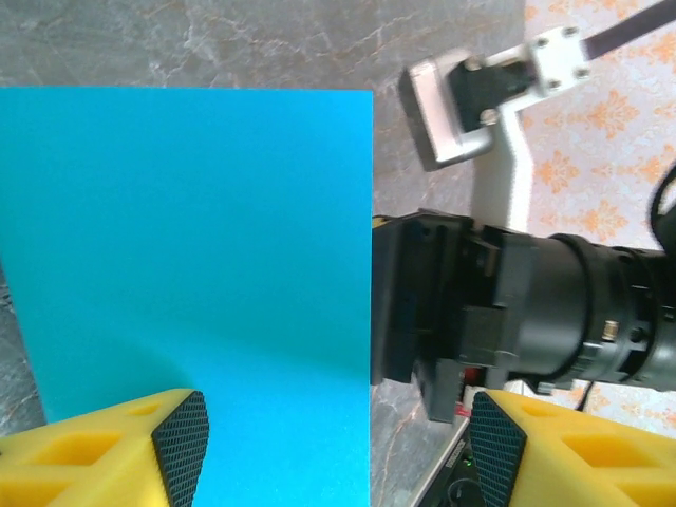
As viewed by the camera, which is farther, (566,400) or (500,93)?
(566,400)

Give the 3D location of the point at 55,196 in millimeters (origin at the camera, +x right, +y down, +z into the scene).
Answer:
(-55, -11, 81)

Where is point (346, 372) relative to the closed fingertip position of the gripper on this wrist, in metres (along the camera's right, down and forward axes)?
(0.002, -0.007, 0.002)

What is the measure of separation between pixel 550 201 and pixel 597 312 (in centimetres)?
51.8

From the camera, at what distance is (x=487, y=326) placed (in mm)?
126

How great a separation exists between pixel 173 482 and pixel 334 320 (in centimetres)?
4.4

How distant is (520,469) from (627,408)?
70.4 centimetres

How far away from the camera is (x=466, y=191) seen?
15.63 inches

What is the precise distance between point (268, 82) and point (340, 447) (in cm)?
15.0

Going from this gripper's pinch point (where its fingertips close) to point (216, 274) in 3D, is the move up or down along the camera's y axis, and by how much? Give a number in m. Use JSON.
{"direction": "up", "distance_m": 0.031}

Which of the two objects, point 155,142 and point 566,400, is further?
point 566,400

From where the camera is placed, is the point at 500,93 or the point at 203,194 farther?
the point at 500,93

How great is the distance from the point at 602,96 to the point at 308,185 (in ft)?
1.990

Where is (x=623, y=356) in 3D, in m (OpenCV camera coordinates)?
(0.107, 0.038, 0.152)

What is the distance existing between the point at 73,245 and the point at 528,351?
0.145m

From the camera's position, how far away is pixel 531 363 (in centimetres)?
15.3

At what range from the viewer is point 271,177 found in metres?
0.085

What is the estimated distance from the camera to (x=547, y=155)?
59.2cm

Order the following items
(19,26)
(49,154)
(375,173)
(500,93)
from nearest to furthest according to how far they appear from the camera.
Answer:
(49,154), (19,26), (500,93), (375,173)

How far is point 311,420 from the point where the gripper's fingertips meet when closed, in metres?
0.009

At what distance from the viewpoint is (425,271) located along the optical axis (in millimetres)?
149

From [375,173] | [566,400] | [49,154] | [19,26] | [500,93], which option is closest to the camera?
[49,154]

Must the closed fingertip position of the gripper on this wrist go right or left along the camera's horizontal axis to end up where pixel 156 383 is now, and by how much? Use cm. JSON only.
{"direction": "left", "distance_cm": 4.0}

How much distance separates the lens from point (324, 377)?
0.096 m

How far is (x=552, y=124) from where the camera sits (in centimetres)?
57.7

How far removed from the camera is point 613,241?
1.875 feet

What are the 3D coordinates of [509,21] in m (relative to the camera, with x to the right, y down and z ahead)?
(0.196, -0.259, 0.457)
